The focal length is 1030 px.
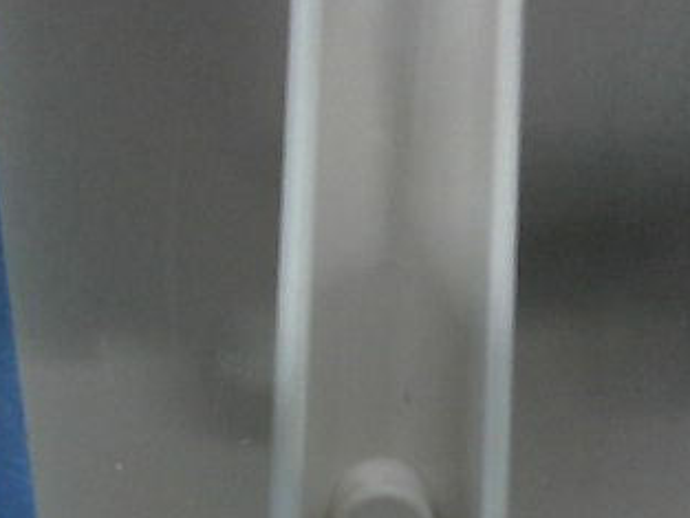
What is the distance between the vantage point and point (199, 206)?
21.1cm

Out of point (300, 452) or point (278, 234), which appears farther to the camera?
point (278, 234)

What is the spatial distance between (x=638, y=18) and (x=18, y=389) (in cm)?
14.8

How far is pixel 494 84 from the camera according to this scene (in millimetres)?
190

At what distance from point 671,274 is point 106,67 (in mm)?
122

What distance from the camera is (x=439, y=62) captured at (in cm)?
19.3

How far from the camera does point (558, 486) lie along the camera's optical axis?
0.225m

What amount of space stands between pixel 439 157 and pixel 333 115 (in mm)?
21

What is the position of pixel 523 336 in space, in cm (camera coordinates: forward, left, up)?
(21.8, -3.8, -1.6)

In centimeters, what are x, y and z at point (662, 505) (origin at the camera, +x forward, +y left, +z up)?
(22.7, -7.0, -5.5)

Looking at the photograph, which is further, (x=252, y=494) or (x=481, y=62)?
(x=252, y=494)

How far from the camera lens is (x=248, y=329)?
217 mm

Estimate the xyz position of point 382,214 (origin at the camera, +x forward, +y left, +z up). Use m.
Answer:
(0.198, -0.007, 0.008)

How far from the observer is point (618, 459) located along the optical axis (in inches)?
8.83

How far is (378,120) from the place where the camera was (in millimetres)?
195

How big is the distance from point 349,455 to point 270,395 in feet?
0.099

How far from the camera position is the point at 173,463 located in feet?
0.733

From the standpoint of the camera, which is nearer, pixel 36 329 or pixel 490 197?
pixel 490 197

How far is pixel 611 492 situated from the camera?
0.226m

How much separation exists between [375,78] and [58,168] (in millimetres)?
67

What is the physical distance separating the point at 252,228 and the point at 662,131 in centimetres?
8.5
